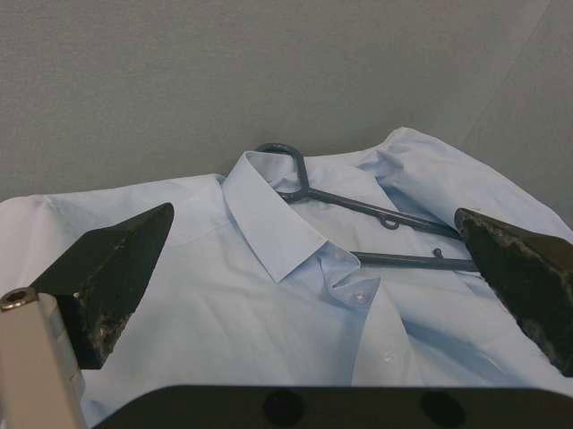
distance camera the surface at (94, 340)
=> About 0.103 m.
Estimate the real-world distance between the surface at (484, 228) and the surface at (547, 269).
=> About 0.032 m.
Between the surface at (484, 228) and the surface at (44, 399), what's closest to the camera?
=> The surface at (44, 399).
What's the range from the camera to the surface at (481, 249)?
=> About 0.144 m.
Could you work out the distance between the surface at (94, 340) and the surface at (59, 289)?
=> About 0.020 m.
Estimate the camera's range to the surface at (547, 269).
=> About 0.111 m.
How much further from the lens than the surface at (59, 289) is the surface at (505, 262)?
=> About 0.031 m.
